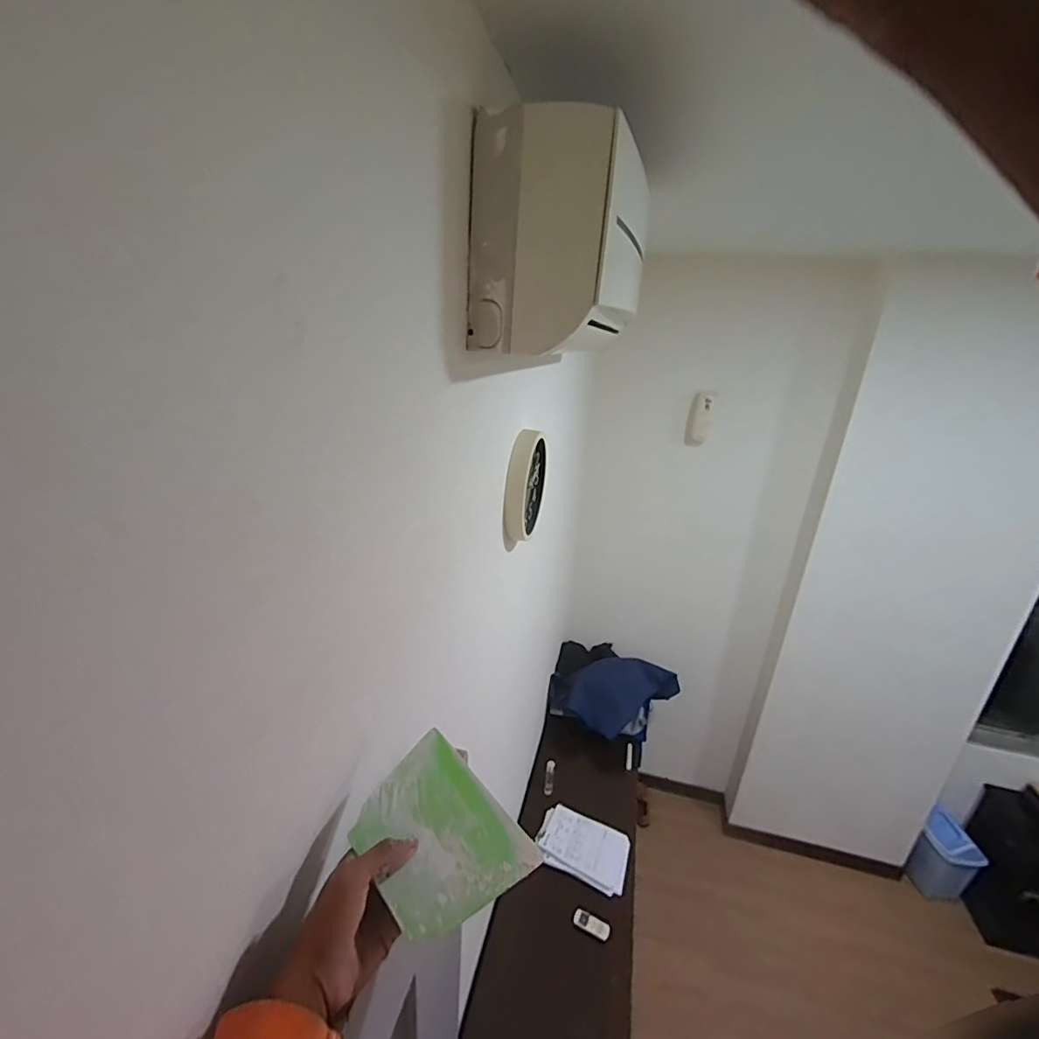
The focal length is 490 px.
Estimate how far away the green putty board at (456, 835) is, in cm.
47.1
